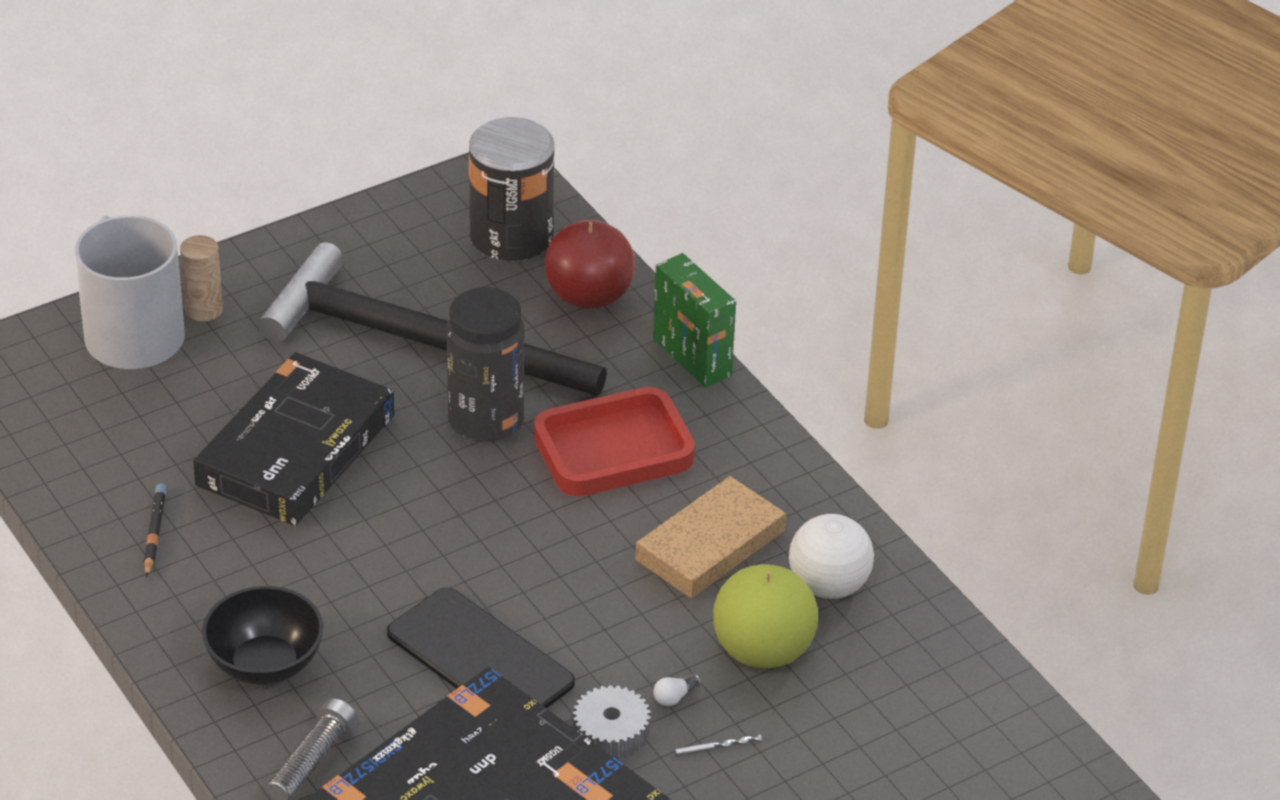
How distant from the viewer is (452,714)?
8.377ft

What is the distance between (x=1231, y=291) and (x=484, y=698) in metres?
1.777

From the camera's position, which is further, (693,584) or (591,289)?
(591,289)

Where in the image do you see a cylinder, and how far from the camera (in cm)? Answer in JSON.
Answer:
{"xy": [201, 278], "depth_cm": 293.3}

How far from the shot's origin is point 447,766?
251.5 cm

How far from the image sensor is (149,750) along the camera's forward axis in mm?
3521

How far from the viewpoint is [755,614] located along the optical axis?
262.7 cm

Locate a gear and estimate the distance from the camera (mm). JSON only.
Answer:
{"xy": [613, 720], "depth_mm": 2605}

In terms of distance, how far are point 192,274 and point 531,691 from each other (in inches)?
20.87

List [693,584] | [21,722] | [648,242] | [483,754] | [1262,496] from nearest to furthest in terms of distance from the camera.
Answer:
[483,754], [693,584], [21,722], [1262,496], [648,242]

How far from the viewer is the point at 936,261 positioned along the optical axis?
413.2 cm

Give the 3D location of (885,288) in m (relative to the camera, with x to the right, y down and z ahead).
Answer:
(0.268, -0.122, 3.771)

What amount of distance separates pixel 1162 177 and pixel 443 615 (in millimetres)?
1140

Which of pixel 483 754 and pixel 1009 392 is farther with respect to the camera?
pixel 1009 392

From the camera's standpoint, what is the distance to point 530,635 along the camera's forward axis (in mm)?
2696

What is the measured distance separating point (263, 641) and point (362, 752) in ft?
0.453

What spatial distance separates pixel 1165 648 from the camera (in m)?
3.662

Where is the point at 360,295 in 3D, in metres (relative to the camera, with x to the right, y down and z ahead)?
(-0.240, -0.090, 2.958)

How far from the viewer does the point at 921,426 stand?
12.838 feet
